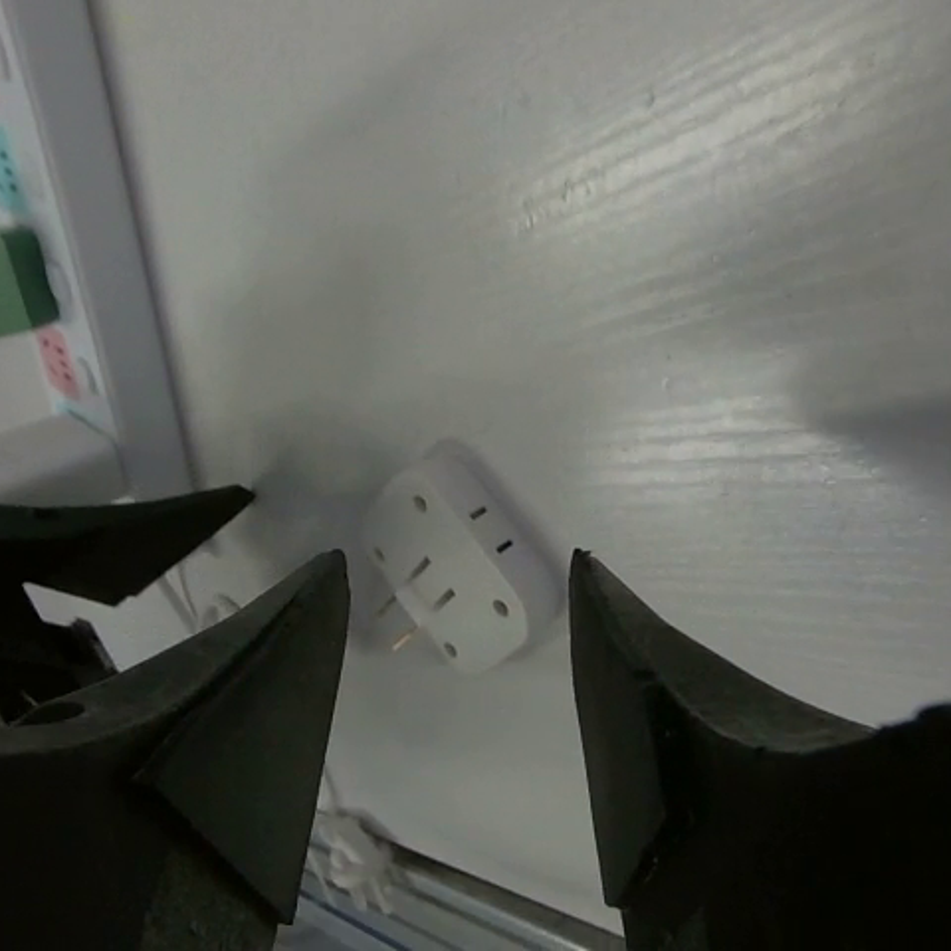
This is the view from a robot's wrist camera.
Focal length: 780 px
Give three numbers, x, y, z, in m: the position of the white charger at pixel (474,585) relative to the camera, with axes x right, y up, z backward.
(-0.003, -0.035, -0.242)
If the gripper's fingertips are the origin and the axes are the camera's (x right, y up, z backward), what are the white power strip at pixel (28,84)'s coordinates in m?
(-0.157, 0.157, -0.126)
